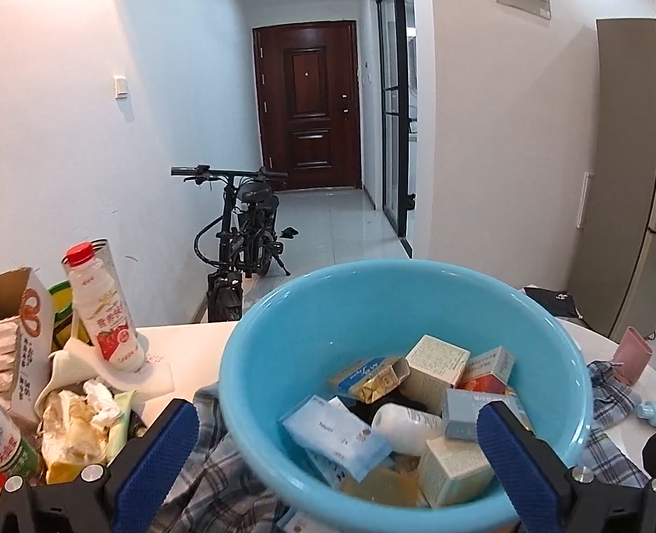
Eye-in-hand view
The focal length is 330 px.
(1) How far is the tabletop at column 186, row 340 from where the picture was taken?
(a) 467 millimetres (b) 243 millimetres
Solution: a
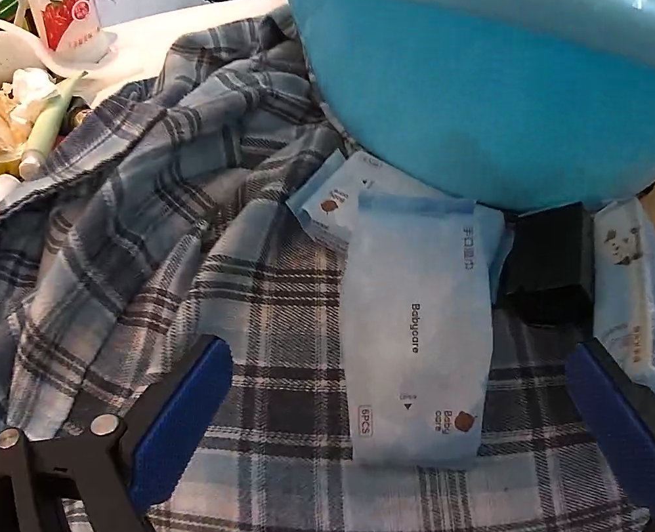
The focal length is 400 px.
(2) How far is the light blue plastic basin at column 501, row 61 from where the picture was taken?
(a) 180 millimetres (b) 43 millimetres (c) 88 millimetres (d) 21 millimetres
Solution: c
